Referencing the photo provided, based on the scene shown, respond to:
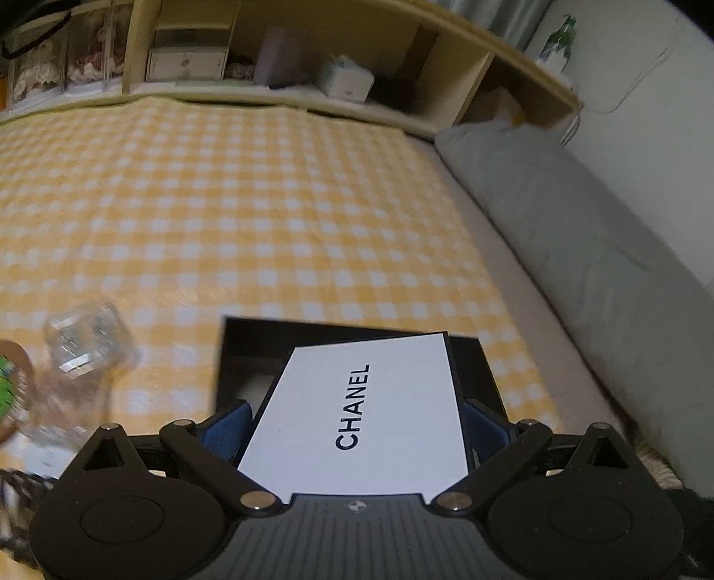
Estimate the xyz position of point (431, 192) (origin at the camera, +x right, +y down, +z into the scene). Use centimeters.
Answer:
(12.6, -22.4, 51.6)

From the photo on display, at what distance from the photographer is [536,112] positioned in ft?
2.419

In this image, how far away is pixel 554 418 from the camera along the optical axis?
32.5cm

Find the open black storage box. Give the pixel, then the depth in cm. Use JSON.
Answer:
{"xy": [250, 344], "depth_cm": 22.8}

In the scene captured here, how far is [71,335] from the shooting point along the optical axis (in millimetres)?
202

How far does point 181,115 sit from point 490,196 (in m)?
0.549

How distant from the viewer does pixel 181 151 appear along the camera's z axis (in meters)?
0.372

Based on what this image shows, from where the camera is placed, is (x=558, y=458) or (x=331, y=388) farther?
(x=331, y=388)

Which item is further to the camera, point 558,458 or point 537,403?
point 537,403

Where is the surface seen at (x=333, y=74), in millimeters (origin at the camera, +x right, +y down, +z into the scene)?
(-49, -532, 556)

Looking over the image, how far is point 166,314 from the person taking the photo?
25.4cm

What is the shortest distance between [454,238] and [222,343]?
14.78 inches

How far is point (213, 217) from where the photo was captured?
33.1cm

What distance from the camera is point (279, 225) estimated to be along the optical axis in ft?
1.164

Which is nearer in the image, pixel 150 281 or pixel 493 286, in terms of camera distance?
pixel 150 281

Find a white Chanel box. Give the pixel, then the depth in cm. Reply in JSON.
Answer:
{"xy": [366, 415], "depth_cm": 12.1}

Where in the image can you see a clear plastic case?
(85, 344)

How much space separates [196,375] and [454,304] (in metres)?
0.282

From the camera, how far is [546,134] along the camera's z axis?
0.616 meters

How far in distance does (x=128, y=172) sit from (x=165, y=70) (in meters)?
0.353
